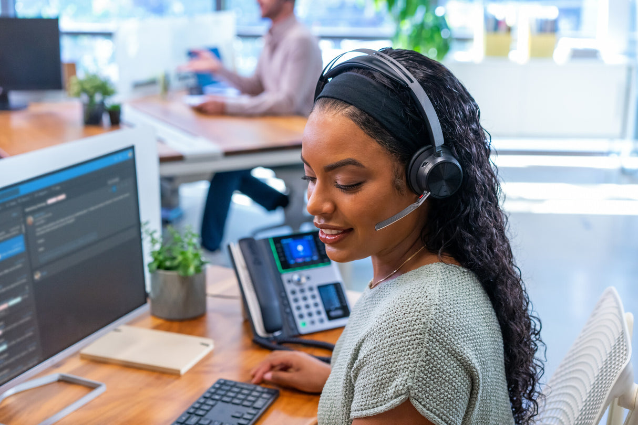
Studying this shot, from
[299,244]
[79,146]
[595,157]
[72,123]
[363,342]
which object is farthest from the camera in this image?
[595,157]

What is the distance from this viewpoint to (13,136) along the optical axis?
9.34 ft

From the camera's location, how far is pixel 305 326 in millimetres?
1365

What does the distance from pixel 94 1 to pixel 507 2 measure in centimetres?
389

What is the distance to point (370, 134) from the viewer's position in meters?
0.86

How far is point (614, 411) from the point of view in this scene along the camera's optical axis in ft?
3.47

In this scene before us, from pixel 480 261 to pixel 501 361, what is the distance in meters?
0.14

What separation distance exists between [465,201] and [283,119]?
2379 mm

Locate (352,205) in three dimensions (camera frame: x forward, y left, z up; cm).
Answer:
(89, -5, 1)

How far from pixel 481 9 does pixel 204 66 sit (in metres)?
3.41

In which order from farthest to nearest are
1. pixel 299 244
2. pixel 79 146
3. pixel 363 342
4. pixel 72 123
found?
pixel 72 123, pixel 299 244, pixel 79 146, pixel 363 342

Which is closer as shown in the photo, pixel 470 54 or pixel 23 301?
pixel 23 301

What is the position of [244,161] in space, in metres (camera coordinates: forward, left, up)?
(2.69, 0.31, 0.21)

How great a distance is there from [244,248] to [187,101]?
7.70ft

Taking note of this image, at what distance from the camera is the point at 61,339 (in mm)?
1111

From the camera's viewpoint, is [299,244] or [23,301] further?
[299,244]

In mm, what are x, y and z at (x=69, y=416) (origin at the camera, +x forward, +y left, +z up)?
(1067, 412, -338)

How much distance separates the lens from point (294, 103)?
3.31 meters

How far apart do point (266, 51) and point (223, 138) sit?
1.02 metres

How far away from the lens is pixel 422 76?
900mm

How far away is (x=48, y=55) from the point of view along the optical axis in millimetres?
3471

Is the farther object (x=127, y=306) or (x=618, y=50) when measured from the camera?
(x=618, y=50)

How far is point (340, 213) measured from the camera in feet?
2.99
